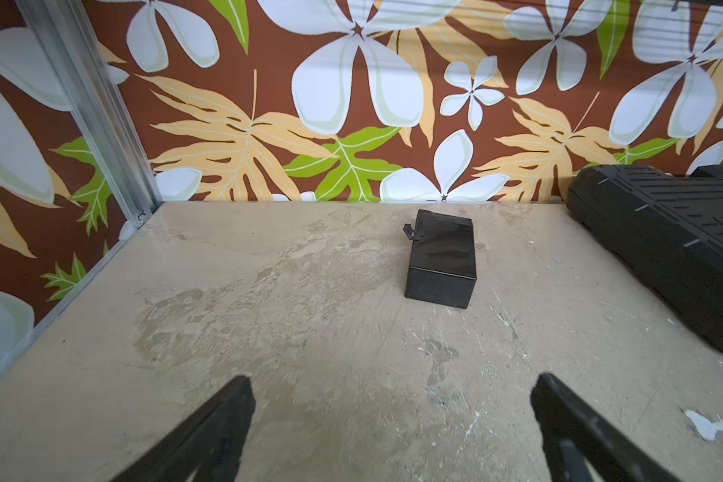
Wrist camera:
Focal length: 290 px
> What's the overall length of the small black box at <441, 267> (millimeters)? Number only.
103
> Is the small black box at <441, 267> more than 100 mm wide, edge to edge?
No
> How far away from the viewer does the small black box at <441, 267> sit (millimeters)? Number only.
292
